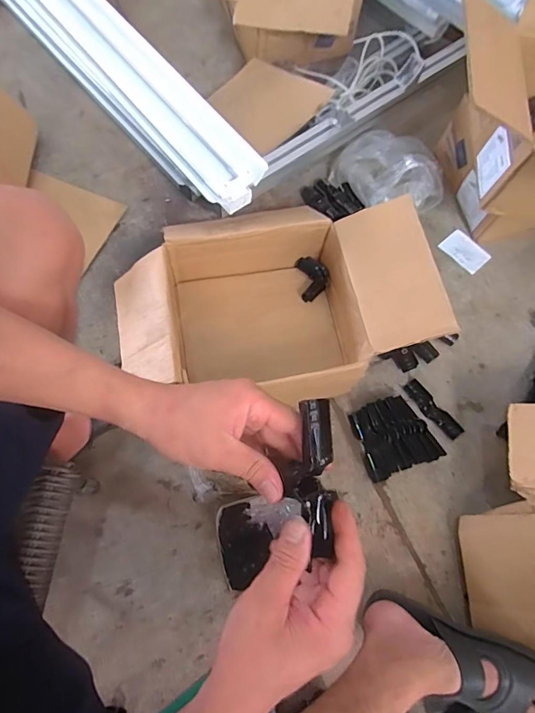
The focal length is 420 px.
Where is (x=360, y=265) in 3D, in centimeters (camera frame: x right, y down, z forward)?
(15.5, -15.2, 73.9)

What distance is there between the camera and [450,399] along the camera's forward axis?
32.49 inches

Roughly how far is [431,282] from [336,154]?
472 mm

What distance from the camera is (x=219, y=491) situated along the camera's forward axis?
69.5 cm

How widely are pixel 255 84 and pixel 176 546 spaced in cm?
103.8

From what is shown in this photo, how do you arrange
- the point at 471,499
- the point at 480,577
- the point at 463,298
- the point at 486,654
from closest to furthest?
1. the point at 486,654
2. the point at 480,577
3. the point at 471,499
4. the point at 463,298

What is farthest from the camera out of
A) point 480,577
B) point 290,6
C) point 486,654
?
point 290,6

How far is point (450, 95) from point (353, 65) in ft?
0.839

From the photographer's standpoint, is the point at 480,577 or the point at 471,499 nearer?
the point at 480,577

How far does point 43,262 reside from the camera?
1.184ft

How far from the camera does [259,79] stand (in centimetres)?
103.8

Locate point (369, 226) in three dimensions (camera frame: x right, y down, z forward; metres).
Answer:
(0.173, -0.221, 0.756)

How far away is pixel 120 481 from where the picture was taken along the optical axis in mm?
710

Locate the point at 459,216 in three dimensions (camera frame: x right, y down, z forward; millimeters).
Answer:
(434, -314, 1017)

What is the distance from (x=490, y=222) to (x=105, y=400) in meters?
0.926

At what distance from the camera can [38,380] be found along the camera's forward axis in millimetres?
305

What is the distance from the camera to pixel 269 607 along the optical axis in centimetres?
27.4

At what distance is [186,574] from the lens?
0.664 meters

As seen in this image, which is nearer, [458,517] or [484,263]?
[458,517]

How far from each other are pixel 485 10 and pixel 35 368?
2.989 feet

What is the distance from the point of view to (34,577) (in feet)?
1.551

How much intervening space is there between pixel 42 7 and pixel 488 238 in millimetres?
1145

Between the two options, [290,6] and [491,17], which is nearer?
[491,17]
